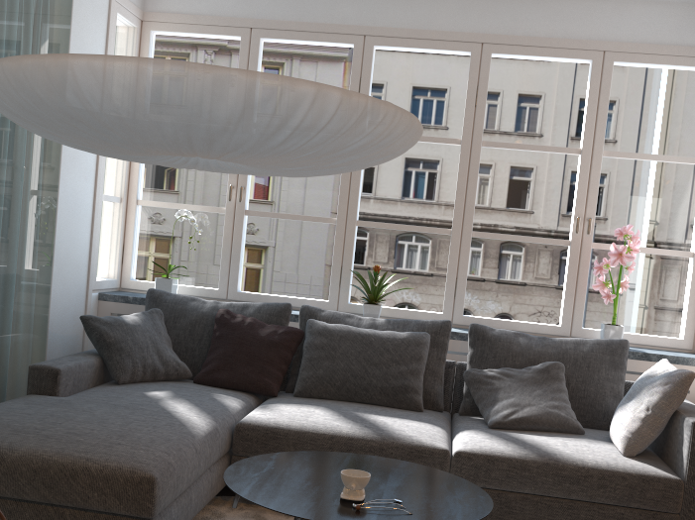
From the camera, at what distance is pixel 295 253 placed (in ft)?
204

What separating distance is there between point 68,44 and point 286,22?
4.51 feet

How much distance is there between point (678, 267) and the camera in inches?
2043

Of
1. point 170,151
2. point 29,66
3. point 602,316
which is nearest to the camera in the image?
point 29,66

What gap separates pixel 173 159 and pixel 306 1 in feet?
8.36

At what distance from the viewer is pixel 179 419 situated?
3595mm

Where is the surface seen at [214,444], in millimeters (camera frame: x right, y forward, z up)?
(-548, 3570, -761)

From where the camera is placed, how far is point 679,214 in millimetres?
52198

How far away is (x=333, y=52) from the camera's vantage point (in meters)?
61.8

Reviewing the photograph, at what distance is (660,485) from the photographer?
3.60 m

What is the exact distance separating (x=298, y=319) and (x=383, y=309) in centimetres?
56

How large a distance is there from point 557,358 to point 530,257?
54389 mm

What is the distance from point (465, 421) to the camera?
4.28m

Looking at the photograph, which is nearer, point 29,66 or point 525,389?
point 29,66

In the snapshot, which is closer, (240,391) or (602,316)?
(240,391)

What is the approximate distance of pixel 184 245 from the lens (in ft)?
210

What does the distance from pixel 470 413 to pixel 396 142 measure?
82.4 inches

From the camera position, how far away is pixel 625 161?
5594cm

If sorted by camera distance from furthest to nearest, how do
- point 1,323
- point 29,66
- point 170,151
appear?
point 1,323
point 170,151
point 29,66

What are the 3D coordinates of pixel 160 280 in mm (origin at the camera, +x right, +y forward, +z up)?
(-1111, 5174, -124)

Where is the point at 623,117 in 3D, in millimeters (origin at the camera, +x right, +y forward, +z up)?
(17311, 56155, 8933)

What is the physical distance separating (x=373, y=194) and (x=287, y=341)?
5748cm

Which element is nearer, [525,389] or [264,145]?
[264,145]
